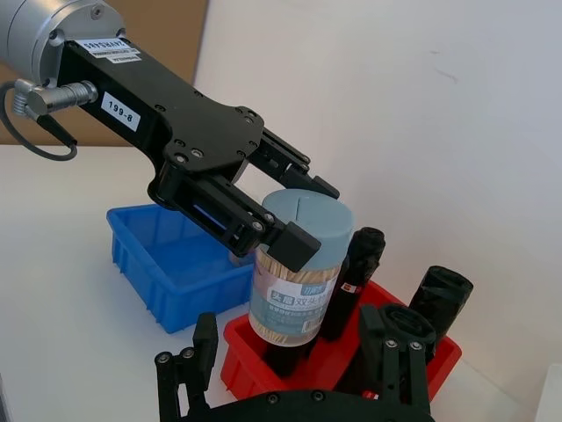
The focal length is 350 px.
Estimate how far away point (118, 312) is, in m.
0.394
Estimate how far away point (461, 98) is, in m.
0.462
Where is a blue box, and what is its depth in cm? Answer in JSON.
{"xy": [178, 268], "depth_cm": 49.0}
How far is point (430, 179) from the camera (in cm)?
50.3
